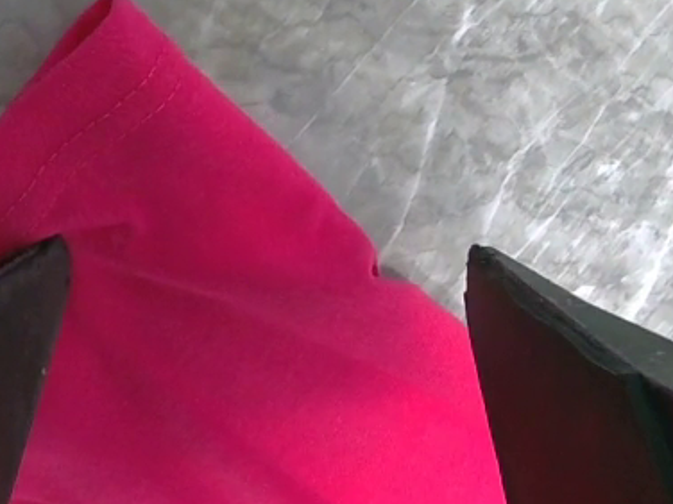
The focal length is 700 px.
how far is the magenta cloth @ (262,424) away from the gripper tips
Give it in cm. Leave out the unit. 6.3
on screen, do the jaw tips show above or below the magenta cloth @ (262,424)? above
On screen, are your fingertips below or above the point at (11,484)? above
